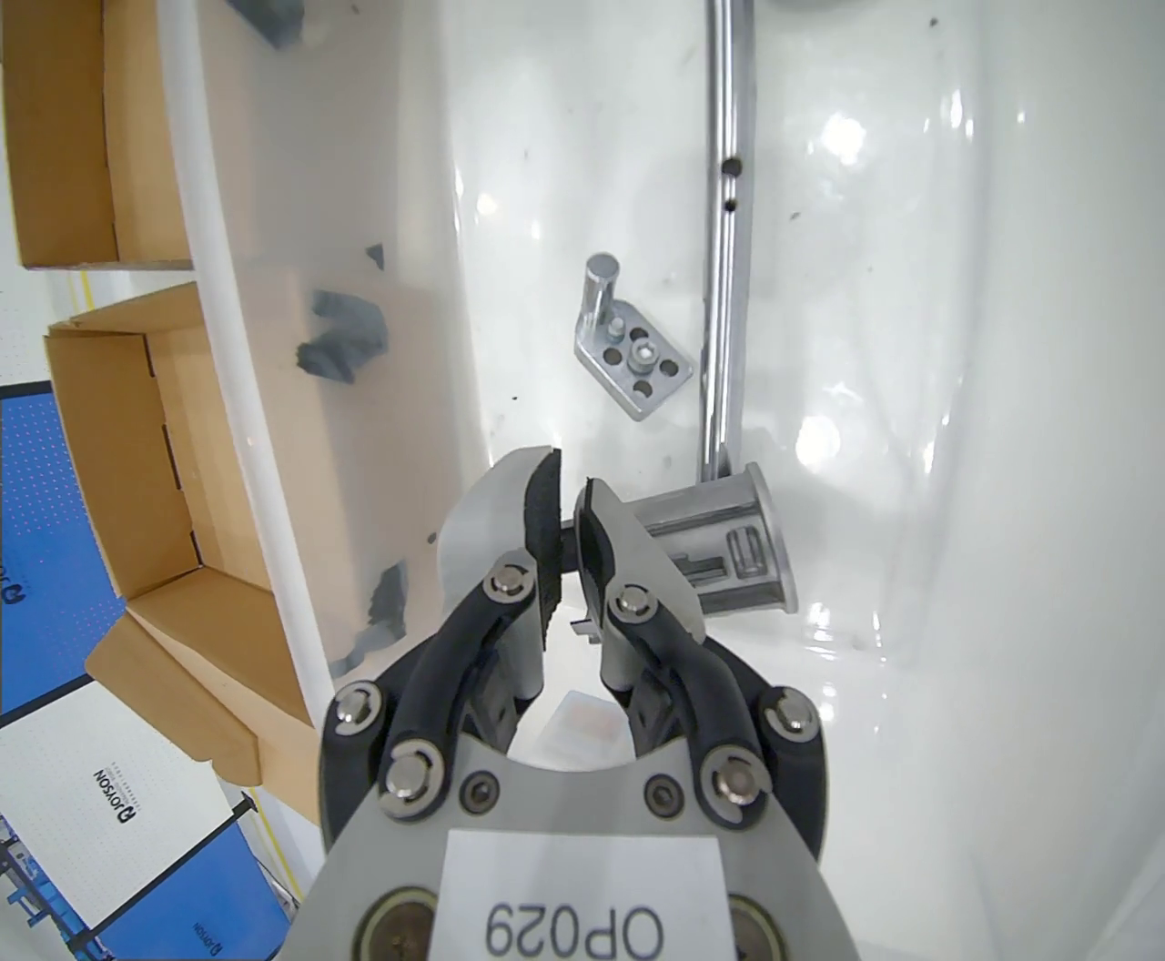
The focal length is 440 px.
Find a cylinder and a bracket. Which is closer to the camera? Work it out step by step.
Cylinder: at (719, 544), depth ≈ 12.4 cm
Bracket: at (628, 359), depth ≈ 15.1 cm
Compare the depths: 12.4 < 15.1
Answer: cylinder
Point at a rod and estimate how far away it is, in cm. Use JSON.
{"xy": [723, 229], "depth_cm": 13.4}
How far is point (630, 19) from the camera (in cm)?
12.8
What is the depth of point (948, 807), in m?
0.15
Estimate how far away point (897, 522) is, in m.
0.14
